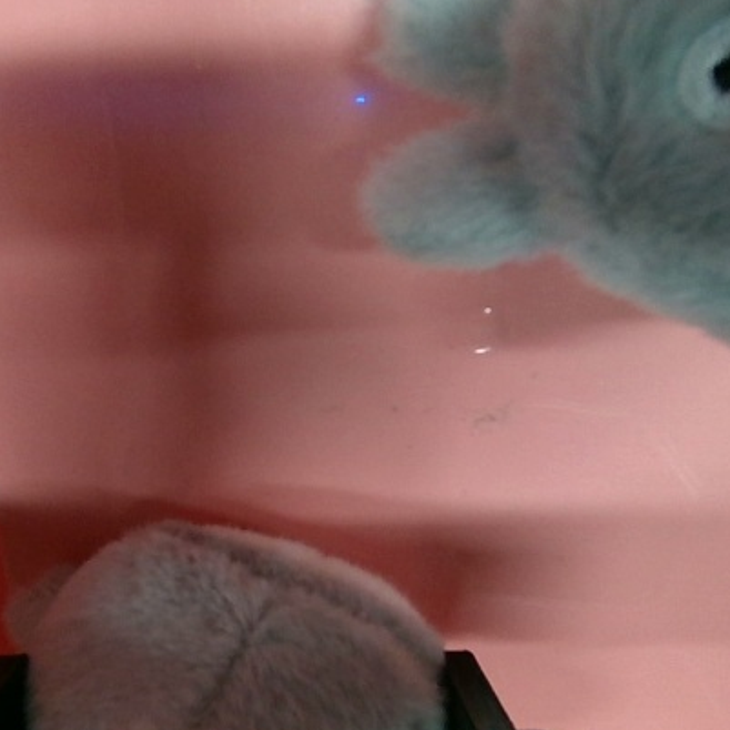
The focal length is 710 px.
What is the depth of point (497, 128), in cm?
9.0
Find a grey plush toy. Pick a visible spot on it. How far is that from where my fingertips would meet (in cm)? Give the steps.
Where the fingertips would meet: at (234, 667), depth ≈ 16.4 cm
Grey plush toy: at (233, 689), depth ≈ 11.8 cm
Ahead = object depth - fingertip depth = 11.8 - 16.4 = -4.6 cm
Right of the fingertips ≈ 0.3 cm
Down from the fingertips ≈ -1.3 cm
Straight-line distance = √(ahead² + right² + down²) = √((-4.6)² + 0.3² + (-1.3)²) = 4.8 cm
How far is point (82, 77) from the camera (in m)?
0.124
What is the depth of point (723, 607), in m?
0.160
